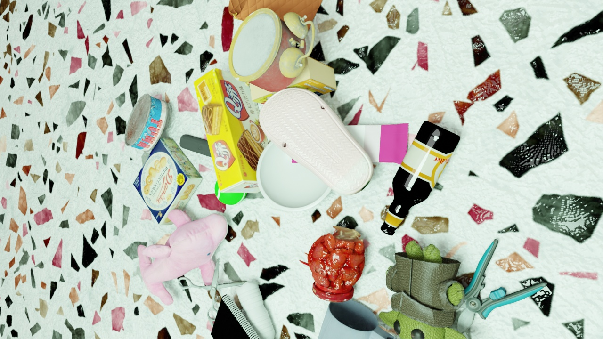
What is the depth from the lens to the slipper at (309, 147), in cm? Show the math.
Edges: (268, 98), (370, 180)
True span across the view ≈ 21.3 cm
Span in the image = sqrt((370 - 268)^2 + (180 - 98)^2) = 131 px
Focal length ≈ 430 px
Depth = focal length * true span / span in the image = 430 * 21.3 / 131 = 69.9 cm
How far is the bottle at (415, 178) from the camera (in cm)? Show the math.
Edges: (443, 128), (385, 233)
True span across the view ≈ 18.3 cm
Span in the image = sqrt((443 - 385)^2 + (233 - 128)^2) = 120 px
Depth = focal length * true span / span in the image = 430 * 18.3 / 120 = 65.6 cm
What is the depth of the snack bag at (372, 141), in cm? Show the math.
Edges: (345, 126), (408, 124)
True span across the view ≈ 10.6 cm
Span in the image = sqrt((408 - 345)^2 + (126 - 124)^2) = 63 px
Depth = focal length * true span / span in the image = 430 * 10.6 / 63 = 72.3 cm
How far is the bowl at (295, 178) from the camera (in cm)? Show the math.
Edges: (259, 156), (320, 202)
True span across the view ≈ 13.6 cm
Span in the image = sqrt((320 - 259)^2 + (202 - 156)^2) = 76 px
Depth = focal length * true span / span in the image = 430 * 13.6 / 76 = 76.9 cm
